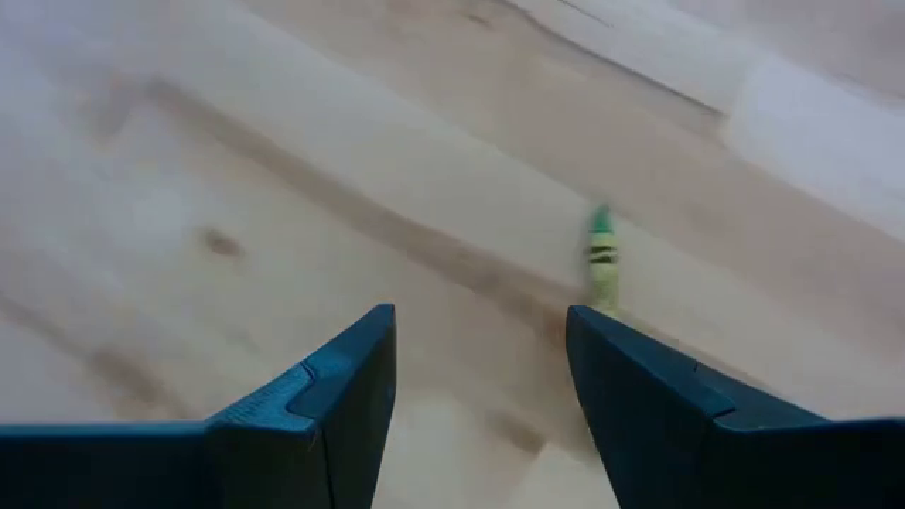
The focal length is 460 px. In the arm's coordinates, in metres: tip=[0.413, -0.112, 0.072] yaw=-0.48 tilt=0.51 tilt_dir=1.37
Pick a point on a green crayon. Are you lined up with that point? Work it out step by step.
Green crayon: at (603, 262)
Spot straight below the gripper: (504, 325)
Error right in the image ~ 0.040 m
Error up in the image ~ 0.025 m
Image right, in the arm's axes = (cos(yaw), sin(yaw)) = (cos(-0.48), sin(-0.48)) = (0.887, -0.462)
Image up, in the arm's axes = (-sin(yaw), cos(yaw)) = (0.462, 0.887)
Move = error right * image right + error up * image up = 0.040 * (0.887, -0.462) + 0.025 * (0.462, 0.887) = (0.047, 0.004) m
Goal = tip + move = (0.413, -0.112) + (0.047, 0.004) = (0.460, -0.108) m
Distance to move = sqrt(0.047**2 + 0.004**2) = 0.047 m
Lined up (within 0.02 m)? 0.047 >= 0.02, so no
